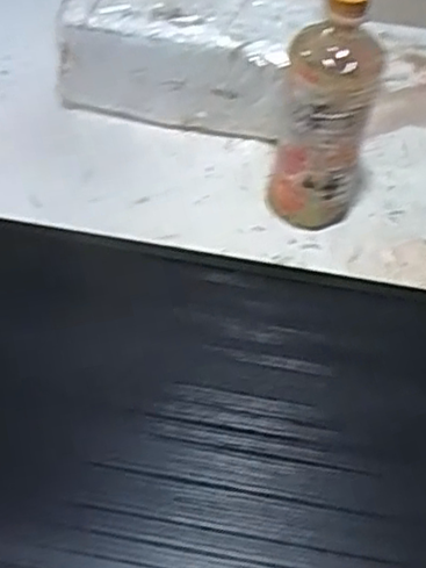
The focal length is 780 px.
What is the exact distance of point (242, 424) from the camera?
476 millimetres

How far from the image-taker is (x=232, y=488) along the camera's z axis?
17.78 inches

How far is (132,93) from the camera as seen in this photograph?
2.381 feet

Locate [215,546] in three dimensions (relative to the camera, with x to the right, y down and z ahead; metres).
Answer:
(0.002, 0.142, 0.430)

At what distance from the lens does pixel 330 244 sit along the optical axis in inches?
25.87

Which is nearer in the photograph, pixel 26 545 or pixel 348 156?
pixel 26 545

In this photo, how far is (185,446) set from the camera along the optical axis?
1.529 ft

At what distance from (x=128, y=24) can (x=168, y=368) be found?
0.334 m

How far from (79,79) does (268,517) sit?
460 mm

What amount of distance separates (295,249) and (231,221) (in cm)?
6.0

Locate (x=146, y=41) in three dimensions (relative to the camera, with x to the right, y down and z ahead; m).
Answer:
(-0.058, -0.212, 0.673)

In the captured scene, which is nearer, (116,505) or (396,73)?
(116,505)

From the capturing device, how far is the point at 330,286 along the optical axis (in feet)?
1.813

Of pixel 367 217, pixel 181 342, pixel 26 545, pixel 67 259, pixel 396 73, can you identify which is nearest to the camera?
pixel 26 545

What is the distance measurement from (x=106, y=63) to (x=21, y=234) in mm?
210

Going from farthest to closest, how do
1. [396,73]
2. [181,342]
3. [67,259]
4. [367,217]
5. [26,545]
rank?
[396,73] → [367,217] → [67,259] → [181,342] → [26,545]

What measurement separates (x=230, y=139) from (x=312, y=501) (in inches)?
15.38

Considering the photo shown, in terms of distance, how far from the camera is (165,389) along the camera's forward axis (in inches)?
19.07

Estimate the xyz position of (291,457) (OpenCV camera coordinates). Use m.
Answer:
(0.047, 0.103, 0.466)

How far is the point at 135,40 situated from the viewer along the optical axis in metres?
0.675

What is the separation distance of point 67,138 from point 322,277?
1.027 feet

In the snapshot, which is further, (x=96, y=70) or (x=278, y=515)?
(x=96, y=70)

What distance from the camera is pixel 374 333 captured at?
525mm
